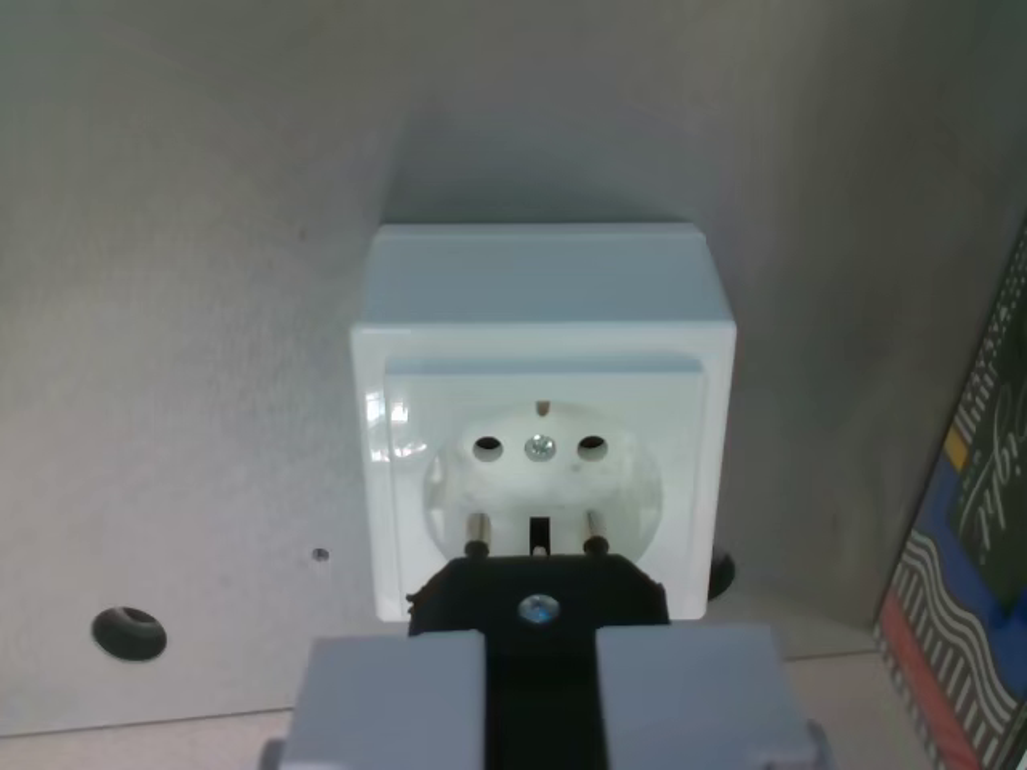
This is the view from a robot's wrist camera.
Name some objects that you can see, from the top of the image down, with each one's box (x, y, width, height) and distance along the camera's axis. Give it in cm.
- white power socket: [351, 225, 384, 396]; 15.1 cm
- colorful printed box: [876, 225, 151, 545]; 19.9 cm

